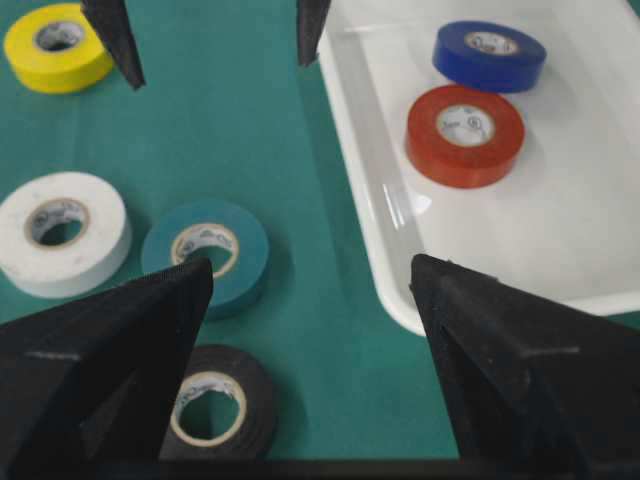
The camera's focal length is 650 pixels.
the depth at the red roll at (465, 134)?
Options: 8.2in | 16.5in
16.5in
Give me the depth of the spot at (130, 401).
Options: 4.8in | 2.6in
4.8in
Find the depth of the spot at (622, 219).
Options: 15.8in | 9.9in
15.8in
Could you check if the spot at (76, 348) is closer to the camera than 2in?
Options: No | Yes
No
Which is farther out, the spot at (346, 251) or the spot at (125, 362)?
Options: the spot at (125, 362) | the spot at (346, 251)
the spot at (346, 251)
